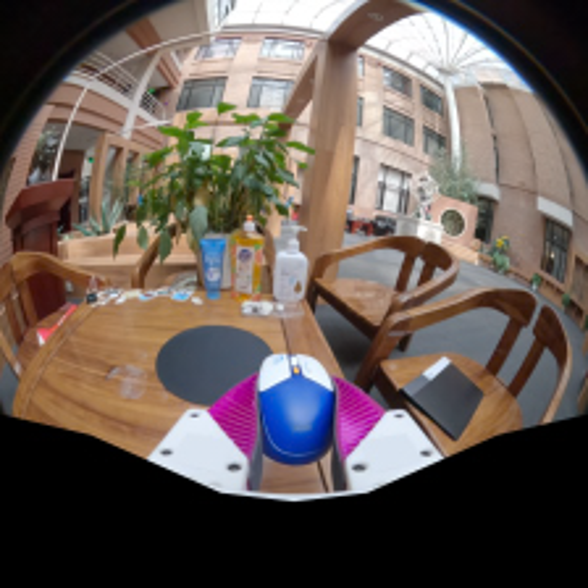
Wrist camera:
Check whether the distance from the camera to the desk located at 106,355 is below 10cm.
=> No.
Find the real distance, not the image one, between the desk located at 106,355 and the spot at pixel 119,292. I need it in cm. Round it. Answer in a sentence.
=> The segment joining the desk located at 106,355 and the spot at pixel 119,292 has a length of 31cm.
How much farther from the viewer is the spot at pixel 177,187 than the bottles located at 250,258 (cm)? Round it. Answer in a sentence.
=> The distance from the camera to the spot at pixel 177,187 exceeds that to the bottles located at 250,258 by 27cm.
